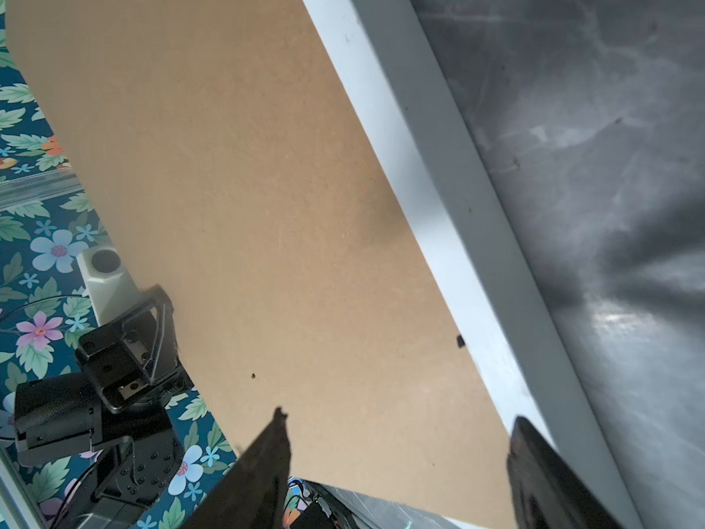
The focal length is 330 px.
farther of the spot at pixel <90, 511> and the spot at pixel <677, 260>	the spot at pixel <90, 511>
the spot at pixel <653, 456> depth value	10.1 centimeters
closer: the spot at pixel <304, 270> or the spot at pixel <498, 431>	the spot at pixel <498, 431>
the spot at pixel <537, 316> or the spot at pixel <363, 255> nearer camera	the spot at pixel <537, 316>
est. distance the spot at pixel <304, 270> to the spot at pixel <498, 431>	10.2 centimeters
estimated 3D distance, the spot at pixel <537, 316> to the spot at pixel <653, 456>	5.7 centimeters
true distance the spot at pixel <90, 511> to the spot at pixel <677, 260>	49.1 centimeters
